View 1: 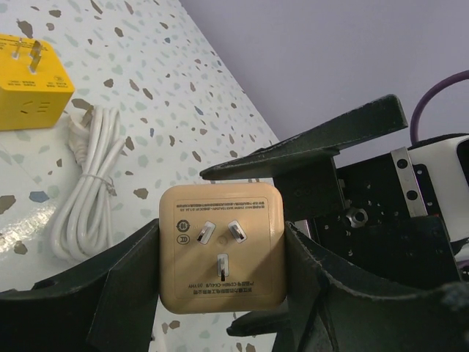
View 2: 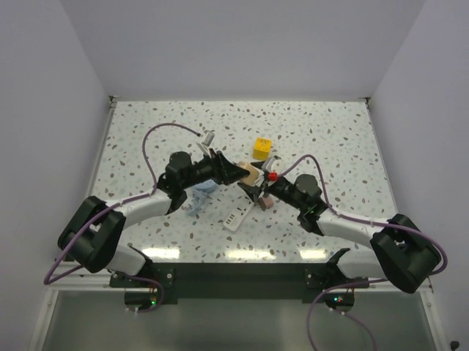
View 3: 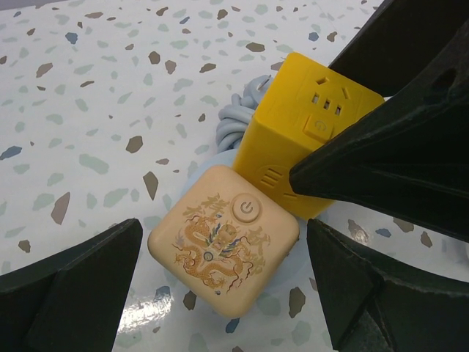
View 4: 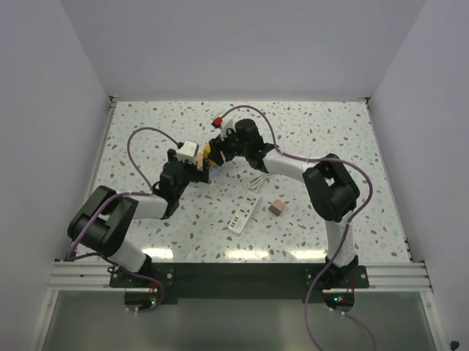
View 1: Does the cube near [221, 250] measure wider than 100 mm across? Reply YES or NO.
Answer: NO.
